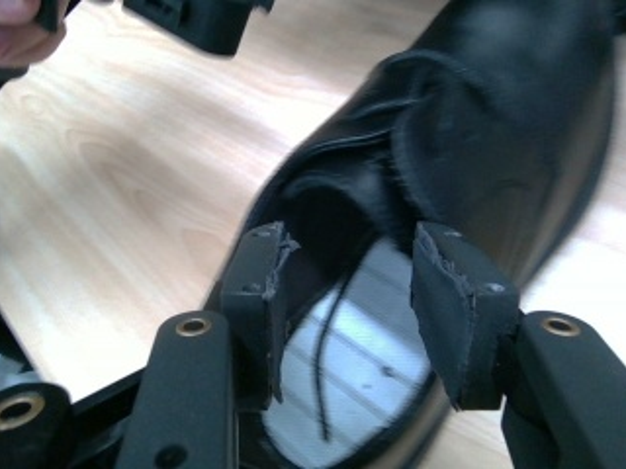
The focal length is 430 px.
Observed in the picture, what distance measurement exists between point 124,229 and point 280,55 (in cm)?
16.4

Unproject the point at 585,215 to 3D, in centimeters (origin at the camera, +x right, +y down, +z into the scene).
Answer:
(12.3, -0.8, 19.0)

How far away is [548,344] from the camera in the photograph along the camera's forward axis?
0.063 meters

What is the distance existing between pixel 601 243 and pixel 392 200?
0.139 m

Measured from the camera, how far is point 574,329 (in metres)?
0.067

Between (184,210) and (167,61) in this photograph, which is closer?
(184,210)

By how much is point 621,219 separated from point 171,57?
1.088ft

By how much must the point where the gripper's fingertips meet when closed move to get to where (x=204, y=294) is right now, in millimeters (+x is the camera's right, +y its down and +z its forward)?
(-72, 28, 135)

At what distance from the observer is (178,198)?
0.929ft

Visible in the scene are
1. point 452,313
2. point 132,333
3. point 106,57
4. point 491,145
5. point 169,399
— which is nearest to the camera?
point 169,399

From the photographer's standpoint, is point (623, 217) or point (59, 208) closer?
point (623, 217)

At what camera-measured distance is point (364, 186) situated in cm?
9.7

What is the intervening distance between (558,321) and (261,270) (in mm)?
51

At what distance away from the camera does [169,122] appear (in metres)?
0.318

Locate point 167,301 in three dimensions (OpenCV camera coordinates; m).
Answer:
(-0.087, 0.040, 0.254)

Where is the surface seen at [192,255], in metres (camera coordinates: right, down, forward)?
(-0.074, 0.013, 0.261)

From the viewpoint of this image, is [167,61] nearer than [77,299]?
No

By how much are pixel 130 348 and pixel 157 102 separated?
0.621ft

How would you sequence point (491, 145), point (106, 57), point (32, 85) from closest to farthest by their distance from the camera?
1. point (491, 145)
2. point (106, 57)
3. point (32, 85)

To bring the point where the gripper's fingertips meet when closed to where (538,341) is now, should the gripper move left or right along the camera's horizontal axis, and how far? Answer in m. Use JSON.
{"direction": "right", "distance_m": 0.025}

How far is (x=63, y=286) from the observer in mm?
291

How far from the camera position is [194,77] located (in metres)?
0.328

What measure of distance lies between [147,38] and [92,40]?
73 millimetres

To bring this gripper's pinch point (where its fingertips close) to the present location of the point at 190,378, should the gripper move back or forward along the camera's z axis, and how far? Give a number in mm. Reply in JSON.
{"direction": "back", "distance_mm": 53}

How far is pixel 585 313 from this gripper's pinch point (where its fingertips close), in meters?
0.124

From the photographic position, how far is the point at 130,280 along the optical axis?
0.891 ft

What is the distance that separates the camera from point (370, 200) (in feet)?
0.315
